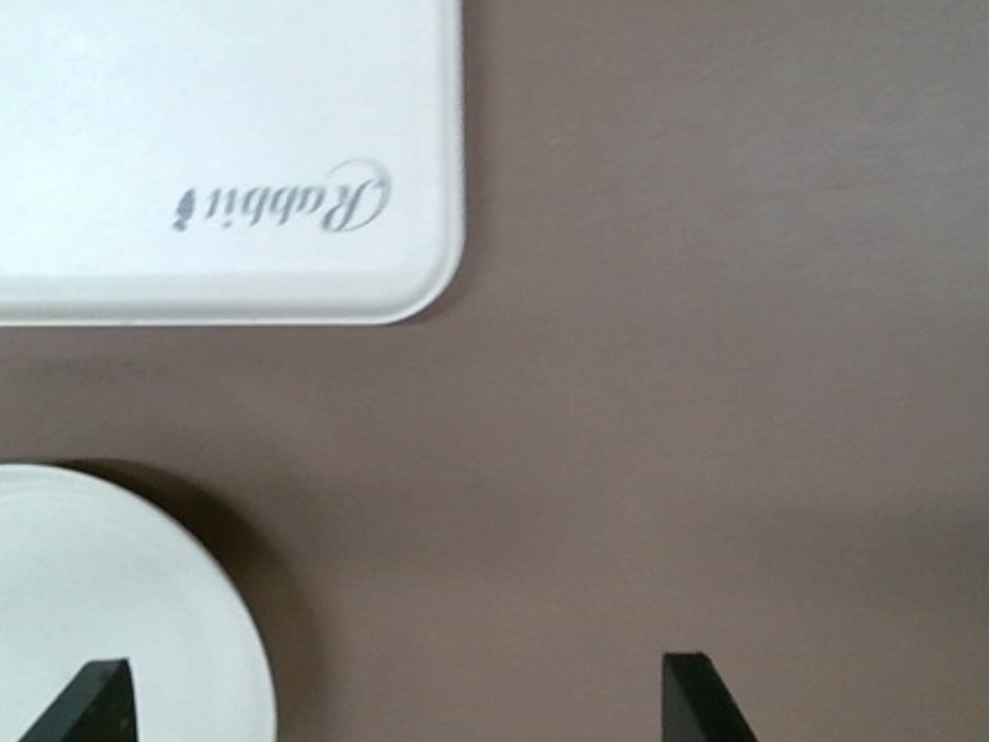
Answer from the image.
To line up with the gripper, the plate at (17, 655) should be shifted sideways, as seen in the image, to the right.
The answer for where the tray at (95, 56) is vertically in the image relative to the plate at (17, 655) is up.
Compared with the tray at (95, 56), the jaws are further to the right in the image.
